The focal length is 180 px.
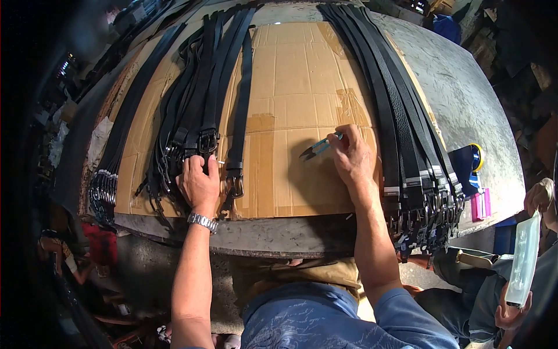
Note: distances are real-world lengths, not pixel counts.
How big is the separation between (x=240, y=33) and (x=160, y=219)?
0.740m

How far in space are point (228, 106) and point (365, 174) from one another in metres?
0.395

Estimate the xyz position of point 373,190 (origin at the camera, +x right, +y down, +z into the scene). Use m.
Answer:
(0.147, 0.020, 0.311)

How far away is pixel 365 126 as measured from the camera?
401mm

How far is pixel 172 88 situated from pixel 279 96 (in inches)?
15.44

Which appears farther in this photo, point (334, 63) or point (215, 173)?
point (334, 63)

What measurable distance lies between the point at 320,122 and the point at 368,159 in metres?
0.154

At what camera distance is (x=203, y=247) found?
30.4 centimetres

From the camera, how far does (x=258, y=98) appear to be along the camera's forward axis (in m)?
0.436

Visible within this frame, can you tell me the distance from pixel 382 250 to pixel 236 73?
62.1 centimetres

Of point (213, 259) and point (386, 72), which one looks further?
point (213, 259)

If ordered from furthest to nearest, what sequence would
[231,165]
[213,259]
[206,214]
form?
[213,259], [231,165], [206,214]

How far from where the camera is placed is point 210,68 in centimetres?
47.3

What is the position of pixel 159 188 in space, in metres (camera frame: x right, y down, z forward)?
(-0.369, 0.023, 0.387)

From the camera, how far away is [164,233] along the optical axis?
1.231 feet

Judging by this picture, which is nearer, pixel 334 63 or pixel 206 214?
pixel 206 214

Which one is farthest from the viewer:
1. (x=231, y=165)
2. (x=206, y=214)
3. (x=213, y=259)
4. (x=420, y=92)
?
(x=213, y=259)

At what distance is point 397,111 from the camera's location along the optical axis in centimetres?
37.9

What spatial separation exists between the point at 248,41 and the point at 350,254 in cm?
76.9

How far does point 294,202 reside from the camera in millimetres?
368

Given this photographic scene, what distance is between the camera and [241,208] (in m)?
0.373

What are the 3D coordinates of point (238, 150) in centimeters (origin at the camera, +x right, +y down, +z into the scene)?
(-13.0, -6.9, 39.6)

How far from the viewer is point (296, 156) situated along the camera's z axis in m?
0.395
